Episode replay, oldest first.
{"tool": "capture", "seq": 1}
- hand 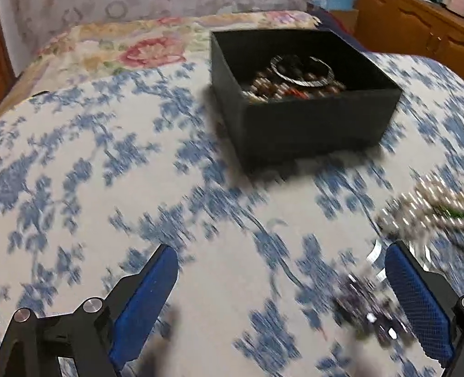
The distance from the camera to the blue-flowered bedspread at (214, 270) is 156 millimetres.
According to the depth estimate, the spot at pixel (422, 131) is 235 millimetres from the camera.
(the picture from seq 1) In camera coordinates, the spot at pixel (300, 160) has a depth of 208 millimetres.
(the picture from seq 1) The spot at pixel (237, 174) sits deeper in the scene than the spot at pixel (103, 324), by 128 millimetres.
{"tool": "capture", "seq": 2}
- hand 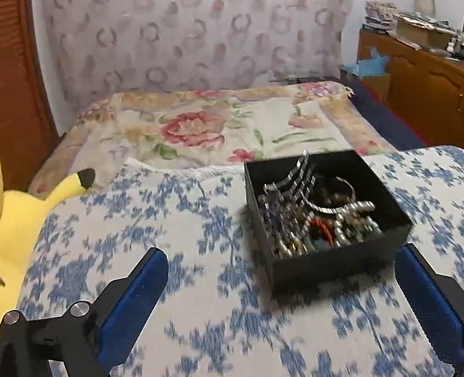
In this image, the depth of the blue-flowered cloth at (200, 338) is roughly 209 millimetres.
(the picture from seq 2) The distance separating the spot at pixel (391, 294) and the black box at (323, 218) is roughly 103 millimetres.
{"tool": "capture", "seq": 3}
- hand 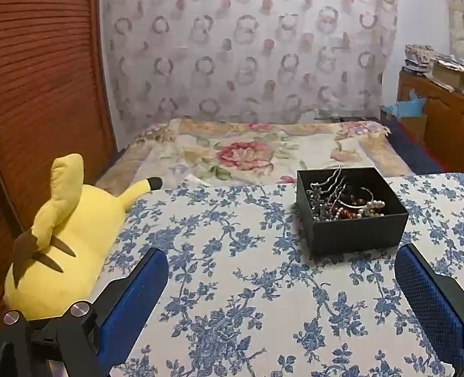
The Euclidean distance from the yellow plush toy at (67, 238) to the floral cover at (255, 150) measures 918 millimetres.
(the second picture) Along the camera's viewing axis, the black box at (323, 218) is 273 millimetres out.
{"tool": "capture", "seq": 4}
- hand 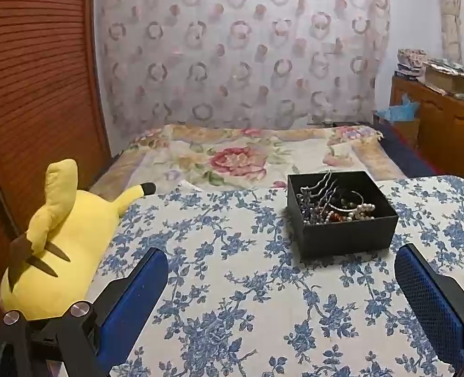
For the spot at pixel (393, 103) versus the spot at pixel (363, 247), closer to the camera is the spot at pixel (363, 247).
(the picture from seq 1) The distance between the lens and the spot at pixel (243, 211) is 181 millimetres.
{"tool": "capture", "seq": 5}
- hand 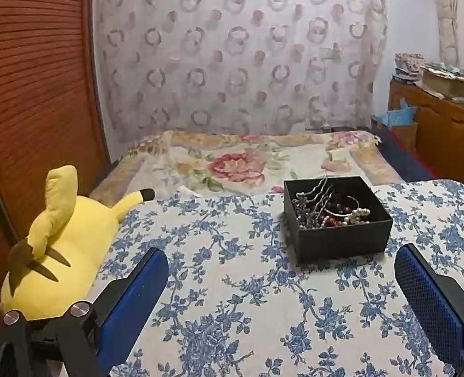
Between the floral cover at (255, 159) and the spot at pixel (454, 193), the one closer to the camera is the spot at pixel (454, 193).
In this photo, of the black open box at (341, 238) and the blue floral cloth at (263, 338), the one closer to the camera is the blue floral cloth.
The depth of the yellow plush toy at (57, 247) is 533 millimetres.
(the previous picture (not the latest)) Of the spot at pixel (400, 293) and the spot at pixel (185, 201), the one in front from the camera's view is the spot at pixel (400, 293).
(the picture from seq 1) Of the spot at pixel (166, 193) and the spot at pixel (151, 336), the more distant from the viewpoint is the spot at pixel (166, 193).
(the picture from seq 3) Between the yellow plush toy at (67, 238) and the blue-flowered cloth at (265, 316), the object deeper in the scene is the yellow plush toy.
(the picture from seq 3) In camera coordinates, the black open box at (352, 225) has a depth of 313 millimetres.
